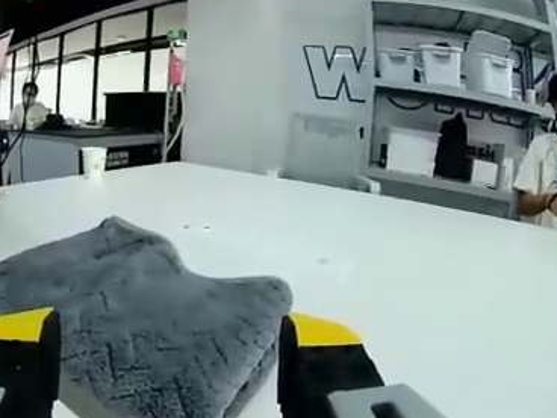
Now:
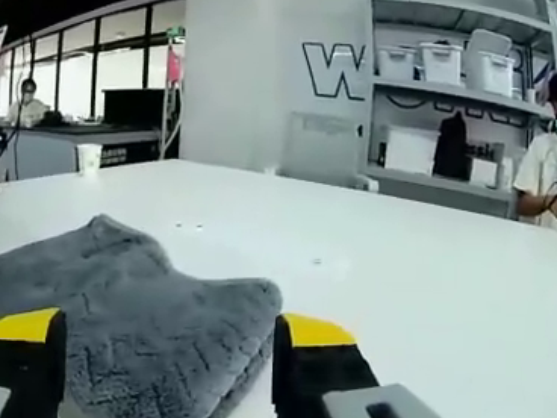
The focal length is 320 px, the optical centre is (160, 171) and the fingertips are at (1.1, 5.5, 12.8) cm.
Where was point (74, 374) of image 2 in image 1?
[96, 370]
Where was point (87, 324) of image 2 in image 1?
[105, 321]
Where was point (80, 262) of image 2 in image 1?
[93, 263]
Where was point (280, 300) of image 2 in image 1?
[291, 297]
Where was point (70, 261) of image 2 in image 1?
[83, 261]
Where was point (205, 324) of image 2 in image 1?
[220, 320]
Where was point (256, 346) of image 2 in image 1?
[270, 339]
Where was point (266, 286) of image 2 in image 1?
[277, 284]
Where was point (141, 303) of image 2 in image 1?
[157, 301]
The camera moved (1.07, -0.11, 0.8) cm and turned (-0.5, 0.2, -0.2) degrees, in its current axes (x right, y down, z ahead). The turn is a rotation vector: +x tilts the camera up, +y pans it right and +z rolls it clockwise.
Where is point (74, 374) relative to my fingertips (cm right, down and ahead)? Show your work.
In image 1: (96, 370)
Lens distortion: too large to triangulate
Depth ≈ 15.1 cm
Right of the camera ≈ -4.9 cm
Down from the camera ≈ 11.6 cm
Offset = (right, down, depth) - fingertips = (-4.9, 11.6, 15.1) - (1.1, 5.5, 12.8) = (-6.0, 6.1, 2.3) cm
Between the fingers? no
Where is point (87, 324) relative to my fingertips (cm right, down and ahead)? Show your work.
In image 1: (105, 321)
Lens distortion: too large to triangulate
Depth ≈ 18.5 cm
Right of the camera ≈ -4.7 cm
Down from the camera ≈ 9.9 cm
Offset = (right, down, depth) - fingertips = (-4.7, 9.9, 18.5) - (1.1, 5.5, 12.8) = (-5.8, 4.4, 5.7) cm
Between the fingers? no
